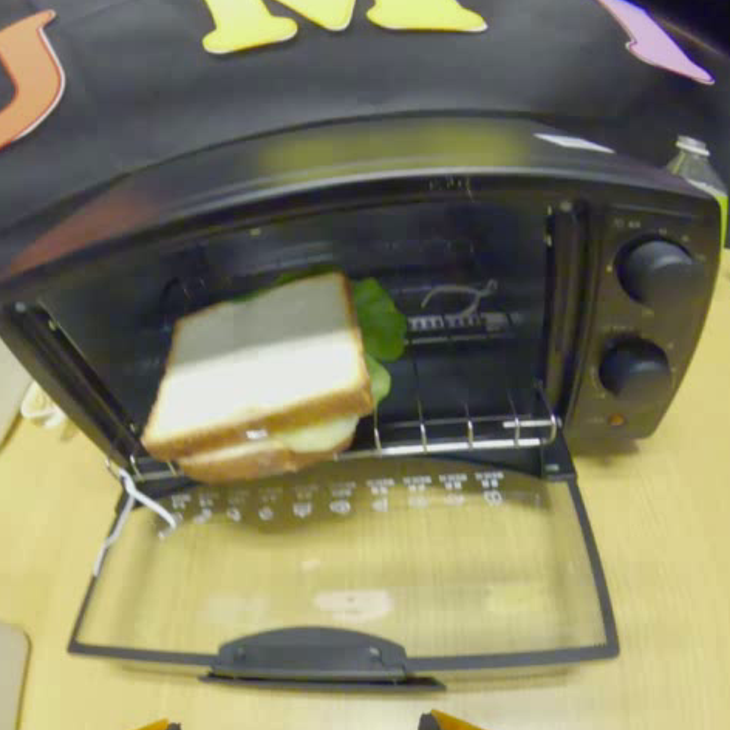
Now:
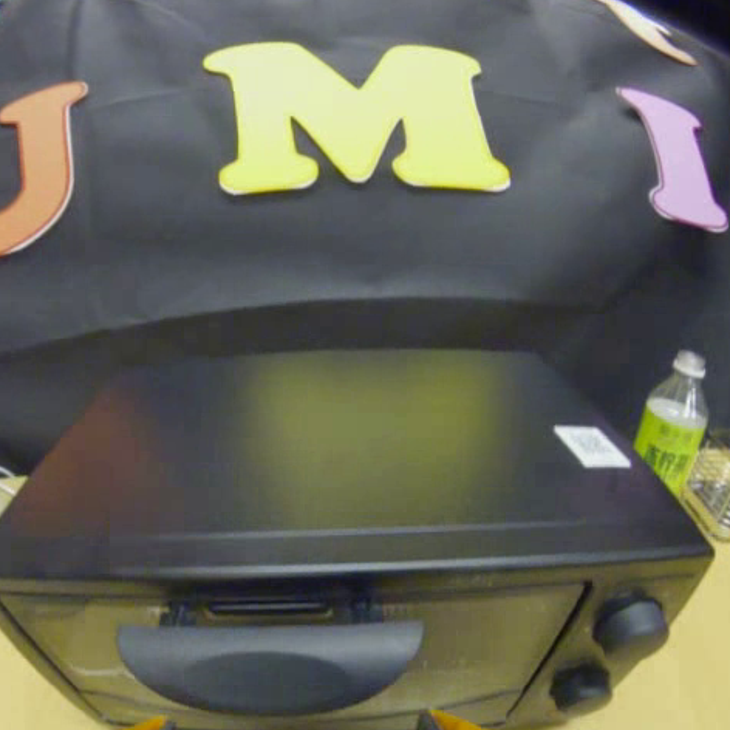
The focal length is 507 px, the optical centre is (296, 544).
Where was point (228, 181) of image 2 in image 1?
[212, 45]
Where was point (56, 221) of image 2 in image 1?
[56, 105]
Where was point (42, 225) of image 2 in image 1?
[43, 110]
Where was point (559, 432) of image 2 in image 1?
[534, 139]
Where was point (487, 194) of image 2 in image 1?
[468, 34]
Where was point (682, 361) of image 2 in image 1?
[684, 141]
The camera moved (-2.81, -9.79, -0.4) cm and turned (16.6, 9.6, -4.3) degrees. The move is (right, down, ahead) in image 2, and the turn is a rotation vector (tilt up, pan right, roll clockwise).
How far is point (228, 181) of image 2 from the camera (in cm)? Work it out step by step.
Same point in image 1: (212, 45)
Lens distortion: too large to triangulate
Depth by eye ≈ 41.2 cm
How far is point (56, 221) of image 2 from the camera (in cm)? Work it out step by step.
Same point in image 1: (56, 105)
Lens distortion: too large to triangulate
Depth by eye ≈ 42.2 cm
